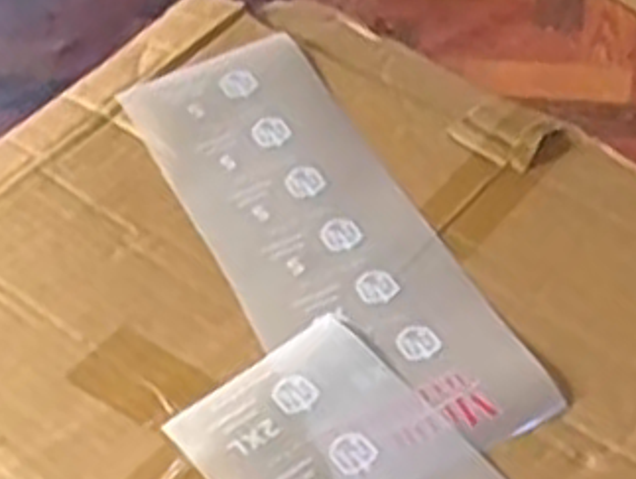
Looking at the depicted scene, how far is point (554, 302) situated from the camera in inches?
26.42

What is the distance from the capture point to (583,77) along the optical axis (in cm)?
161.6

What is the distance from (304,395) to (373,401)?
0.115 feet

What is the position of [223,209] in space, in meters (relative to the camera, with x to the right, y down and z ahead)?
(-0.054, -0.017, 0.731)

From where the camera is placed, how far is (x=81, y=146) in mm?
775

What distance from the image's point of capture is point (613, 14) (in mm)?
1691

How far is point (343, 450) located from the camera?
61.1 centimetres

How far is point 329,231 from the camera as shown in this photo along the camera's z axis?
0.715m

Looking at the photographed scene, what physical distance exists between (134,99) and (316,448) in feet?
0.932

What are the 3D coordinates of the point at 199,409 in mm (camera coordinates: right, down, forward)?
(-60, 85, 634)

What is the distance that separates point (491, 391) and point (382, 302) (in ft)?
0.267

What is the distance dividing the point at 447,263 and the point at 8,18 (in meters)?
1.257

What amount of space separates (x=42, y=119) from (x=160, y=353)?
20.8 centimetres

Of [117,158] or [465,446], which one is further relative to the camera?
[117,158]

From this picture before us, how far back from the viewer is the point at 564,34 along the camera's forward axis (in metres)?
1.684

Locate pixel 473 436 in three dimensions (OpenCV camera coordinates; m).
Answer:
(0.077, 0.097, 0.614)

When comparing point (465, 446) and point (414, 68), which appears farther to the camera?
point (414, 68)

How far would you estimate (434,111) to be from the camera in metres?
0.774

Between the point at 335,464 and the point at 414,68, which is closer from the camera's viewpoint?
the point at 335,464

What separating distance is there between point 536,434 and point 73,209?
0.302m

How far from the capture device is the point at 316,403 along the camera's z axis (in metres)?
0.633
